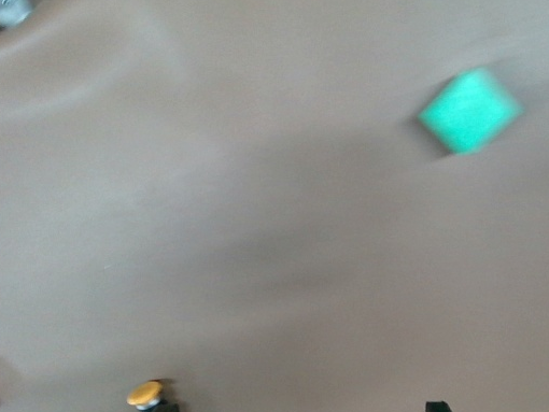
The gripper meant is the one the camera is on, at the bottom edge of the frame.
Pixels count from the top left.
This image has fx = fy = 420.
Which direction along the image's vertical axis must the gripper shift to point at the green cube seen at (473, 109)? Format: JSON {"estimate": "up"}
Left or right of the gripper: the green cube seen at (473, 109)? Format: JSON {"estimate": "right"}
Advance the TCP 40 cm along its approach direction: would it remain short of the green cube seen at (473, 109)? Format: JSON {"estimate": false}
